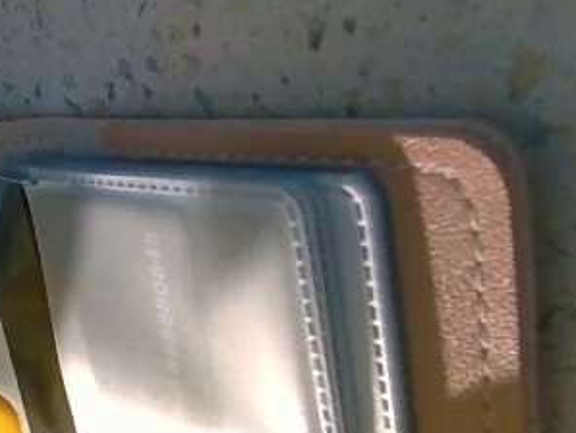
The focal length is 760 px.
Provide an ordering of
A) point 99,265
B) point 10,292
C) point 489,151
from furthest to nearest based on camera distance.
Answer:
point 10,292
point 99,265
point 489,151

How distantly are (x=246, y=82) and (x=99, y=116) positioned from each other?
30 mm

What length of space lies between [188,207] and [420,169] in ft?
0.09

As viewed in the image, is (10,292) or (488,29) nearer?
(488,29)

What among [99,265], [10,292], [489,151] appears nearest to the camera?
[489,151]

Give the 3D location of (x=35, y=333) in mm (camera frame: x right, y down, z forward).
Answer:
(-42, 20, 122)

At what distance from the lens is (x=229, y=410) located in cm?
9.5

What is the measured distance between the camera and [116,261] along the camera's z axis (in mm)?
99

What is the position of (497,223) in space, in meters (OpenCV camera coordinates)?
(0.018, 0.001, 0.069)

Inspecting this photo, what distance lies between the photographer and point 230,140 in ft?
0.29

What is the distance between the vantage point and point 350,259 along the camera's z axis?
0.255 feet

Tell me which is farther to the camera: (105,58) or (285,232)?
(105,58)

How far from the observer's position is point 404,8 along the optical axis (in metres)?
0.07

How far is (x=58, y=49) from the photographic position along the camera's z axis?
0.11 m

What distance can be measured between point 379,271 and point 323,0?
0.03 meters

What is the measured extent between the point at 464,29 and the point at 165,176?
0.04 meters

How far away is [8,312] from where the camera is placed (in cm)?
12.6

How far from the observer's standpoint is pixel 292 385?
0.282 feet

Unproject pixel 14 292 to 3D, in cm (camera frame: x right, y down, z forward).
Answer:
(-4.6, 1.3, 12.2)

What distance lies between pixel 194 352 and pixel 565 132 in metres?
0.05

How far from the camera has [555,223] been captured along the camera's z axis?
0.07 m

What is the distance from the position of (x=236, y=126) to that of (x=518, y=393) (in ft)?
0.13

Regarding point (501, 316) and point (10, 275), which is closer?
point (501, 316)
